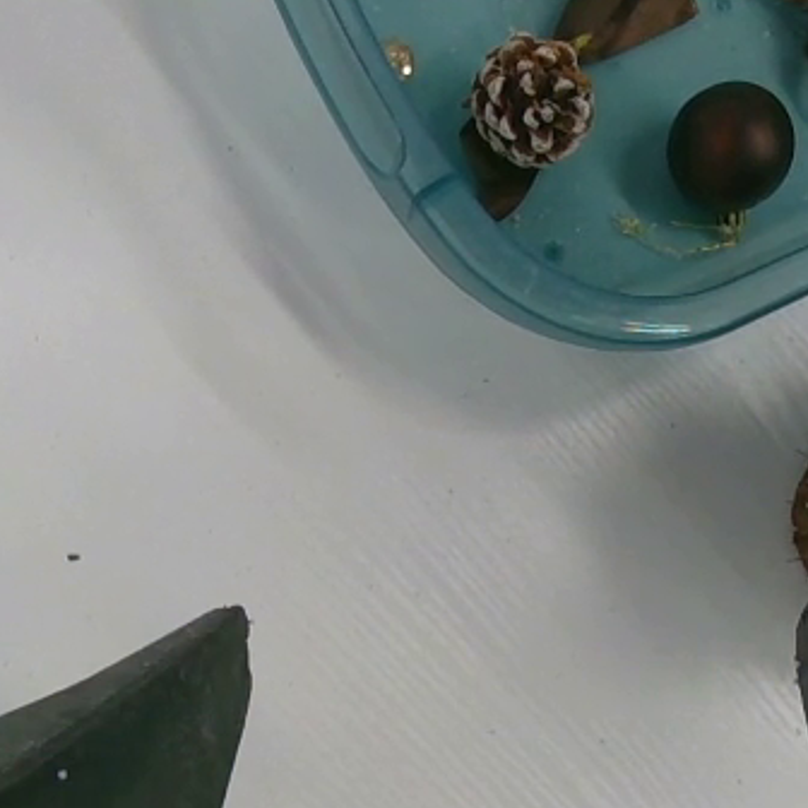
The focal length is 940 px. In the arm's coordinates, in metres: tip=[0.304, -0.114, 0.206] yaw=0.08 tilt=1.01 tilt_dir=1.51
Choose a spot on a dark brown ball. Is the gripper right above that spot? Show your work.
Dark brown ball: pixel (729, 135)
Going straight down, the gripper lands at: (406, 624)
Error right in the picture ≈ 0.111 m
Error up in the picture ≈ 0.176 m
Picture right, in the arm's axes = (cos(yaw), sin(yaw)) = (cos(0.08), sin(0.08)) = (0.997, 0.080)
Picture up, in the arm's axes = (-sin(yaw), cos(yaw)) = (-0.080, 0.997)
Move = error right × picture right + error up × picture up = 0.111 × (0.997, 0.080) + 0.176 × (-0.080, 0.997) = (0.097, 0.184) m
Goal = tip + move = (0.304, -0.114) + (0.097, 0.184) = (0.401, 0.070) m
Distance to move = √(0.097² + 0.184²) = 0.208 m
Lined up (within 0.02 m)? 0.208 ≥ 0.02, so no
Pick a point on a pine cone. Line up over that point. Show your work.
Pine cone: pixel (532, 92)
Going straight down, the gripper lands at: (406, 624)
Error right in the picture ≈ 0.038 m
Error up in the picture ≈ 0.186 m
Picture right, in the arm's axes = (cos(yaw), sin(yaw)) = (cos(0.08), sin(0.08)) = (0.997, 0.080)
Picture up, in the arm's axes = (-sin(yaw), cos(yaw)) = (-0.080, 0.997)
Move = error right × picture right + error up × picture up = 0.038 × (0.997, 0.080) + 0.186 × (-0.080, 0.997) = (0.023, 0.188) m
Goal = tip + move = (0.304, -0.114) + (0.023, 0.188) = (0.327, 0.074) m
Distance to move = √(0.023² + 0.188²) = 0.189 m
Lined up already (within 0.02 m)? 0.189 ≥ 0.02, so no
